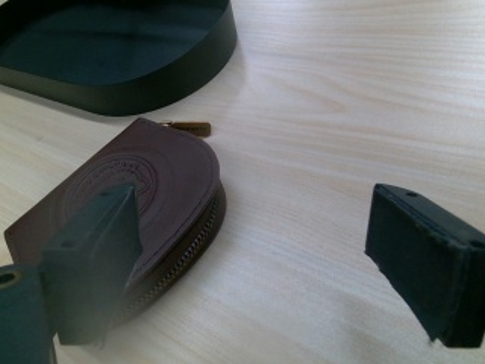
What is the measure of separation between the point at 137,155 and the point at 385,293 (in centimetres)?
13.6

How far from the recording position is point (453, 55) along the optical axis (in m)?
0.212

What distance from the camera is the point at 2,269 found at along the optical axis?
62 millimetres

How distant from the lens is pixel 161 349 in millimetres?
142

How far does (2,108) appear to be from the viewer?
28.0 centimetres

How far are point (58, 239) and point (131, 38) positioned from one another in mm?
284

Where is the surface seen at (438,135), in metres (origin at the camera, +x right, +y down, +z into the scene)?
(0.104, -0.025, 0.180)

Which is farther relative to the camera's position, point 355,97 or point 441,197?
point 355,97

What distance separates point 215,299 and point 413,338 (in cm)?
8.0

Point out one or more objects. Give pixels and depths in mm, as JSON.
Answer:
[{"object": "pouch", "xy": [172, 173], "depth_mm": 163}]

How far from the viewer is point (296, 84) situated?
225 millimetres

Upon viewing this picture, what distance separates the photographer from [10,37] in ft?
1.185

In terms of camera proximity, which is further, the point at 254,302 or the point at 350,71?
the point at 350,71

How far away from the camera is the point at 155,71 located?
21.2 centimetres

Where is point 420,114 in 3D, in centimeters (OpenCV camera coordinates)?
(10.0, -3.8, 19.0)

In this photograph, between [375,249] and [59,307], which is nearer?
[59,307]

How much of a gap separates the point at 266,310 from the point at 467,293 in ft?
0.299

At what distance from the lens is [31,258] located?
0.141 metres
